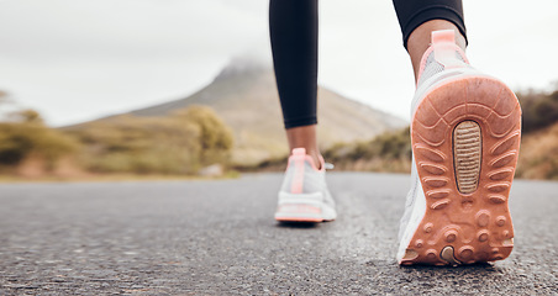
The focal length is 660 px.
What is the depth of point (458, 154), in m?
0.642
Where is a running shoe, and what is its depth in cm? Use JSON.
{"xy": [459, 163], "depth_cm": 64.3}
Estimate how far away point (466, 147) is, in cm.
63.9
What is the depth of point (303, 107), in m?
0.936
